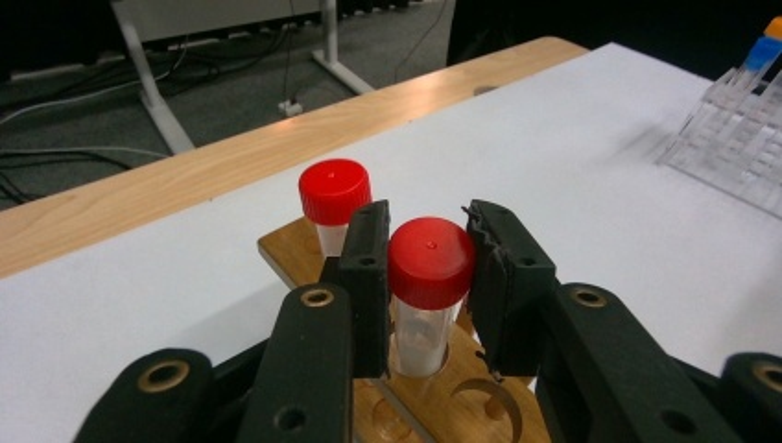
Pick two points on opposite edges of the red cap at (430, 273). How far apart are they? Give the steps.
Actual size ≈ 2.2 cm
Edge pixels: (430, 218), (430, 309)
Size in the image = 309 − 218 = 91 px
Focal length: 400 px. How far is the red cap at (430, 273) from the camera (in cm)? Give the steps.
Depth = focal length × actual size ÷ size in the image = 400 × 2.2 ÷ 91 = 9.7 cm
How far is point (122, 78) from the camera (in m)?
1.643
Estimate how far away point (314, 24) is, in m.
2.202
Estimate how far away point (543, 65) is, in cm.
56.4
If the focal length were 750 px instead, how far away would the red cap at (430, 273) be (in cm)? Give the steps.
Depth = focal length × actual size ÷ size in the image = 750 × 2.2 ÷ 91 = 18.1 cm
